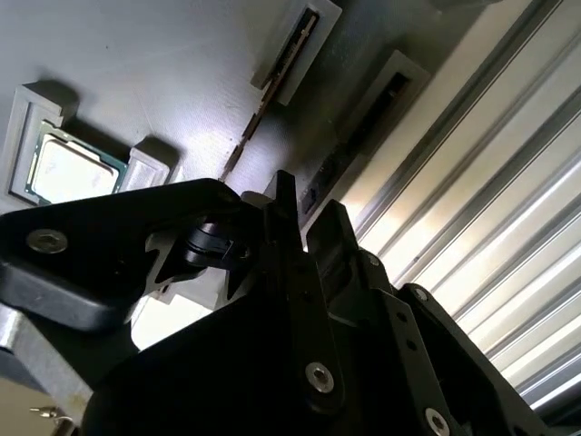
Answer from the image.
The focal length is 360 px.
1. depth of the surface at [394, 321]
85 mm
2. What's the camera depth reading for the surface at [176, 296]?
205 mm
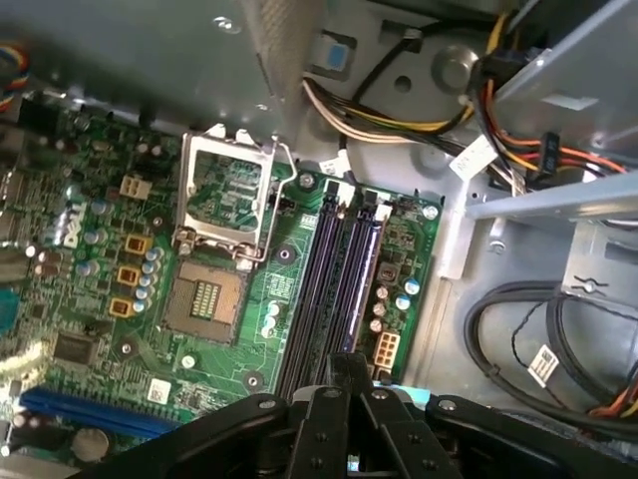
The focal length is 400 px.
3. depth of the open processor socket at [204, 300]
224 mm
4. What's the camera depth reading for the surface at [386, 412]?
103 mm
